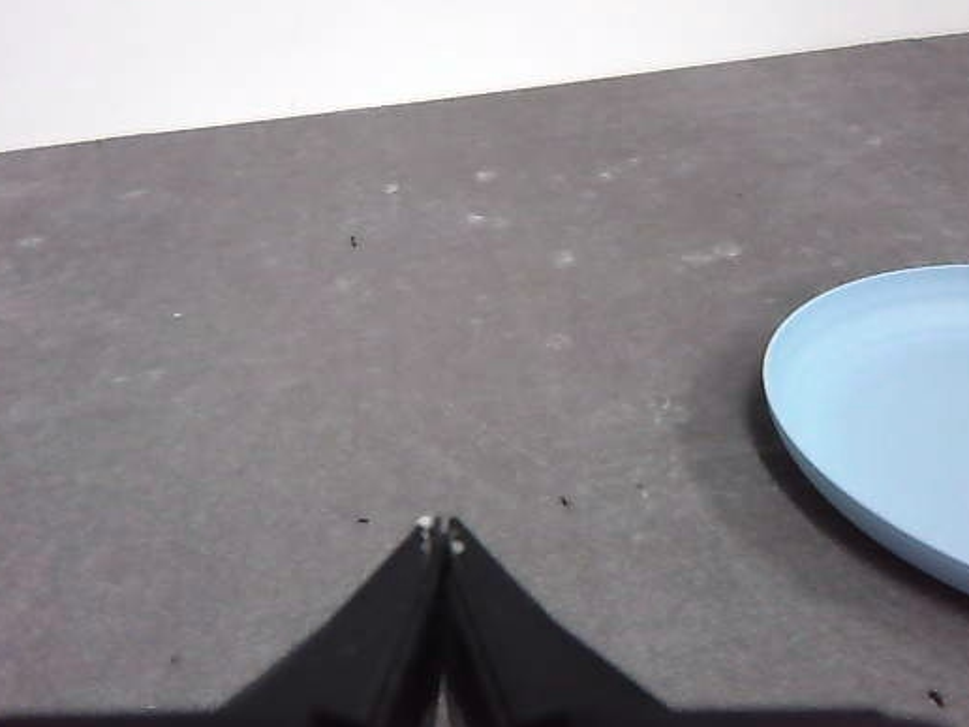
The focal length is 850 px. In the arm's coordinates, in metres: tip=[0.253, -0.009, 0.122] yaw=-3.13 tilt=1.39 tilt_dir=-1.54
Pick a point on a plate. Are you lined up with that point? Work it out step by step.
Plate: pixel (906, 423)
Spot straight below the gripper: below the image
Error right in the image ≈ 0.165 m
Error up in the image ≈ 0.166 m
Image right, in the arm's axes = (cos(yaw), sin(yaw)) = (cos(-3.13), sin(-3.13)) = (-1.000, -0.012)
Image up, in the arm's axes = (-sin(yaw), cos(yaw)) = (0.012, -1.000)
Move = error right * image right + error up * image up = 0.165 * (-1.000, -0.012) + 0.166 * (0.012, -1.000) = (-0.163, -0.168) m
Goal = tip + move = (0.253, -0.009) + (-0.163, -0.168) = (0.090, -0.177) m
Distance to move = sqrt((-0.163)^2 + (-0.168)^2) = 0.234 m
Lined up (within 0.02 m)? 0.234 >= 0.02, so no
